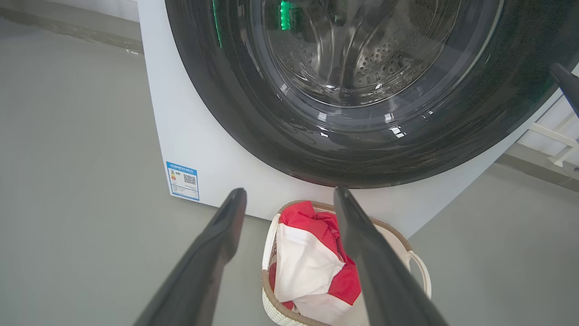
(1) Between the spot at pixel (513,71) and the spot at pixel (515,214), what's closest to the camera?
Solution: The nearer one is the spot at pixel (513,71).
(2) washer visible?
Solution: yes
